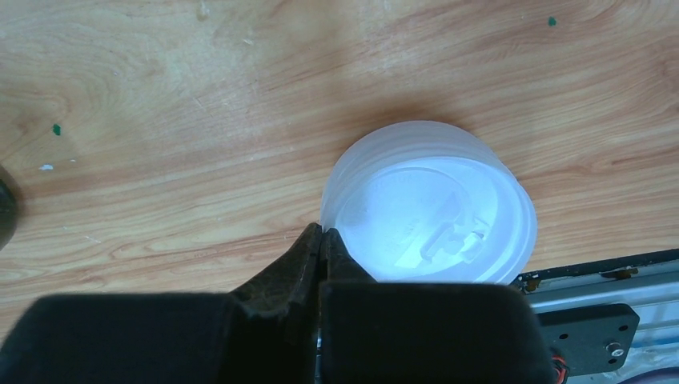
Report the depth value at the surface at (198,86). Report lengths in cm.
The camera is 15.8 centimetres from the surface at (198,86).
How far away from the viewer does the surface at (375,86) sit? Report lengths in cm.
That's 15.9 centimetres.
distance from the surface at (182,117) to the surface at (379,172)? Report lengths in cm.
roughly 10.1 centimetres
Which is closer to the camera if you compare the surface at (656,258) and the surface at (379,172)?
The surface at (379,172).
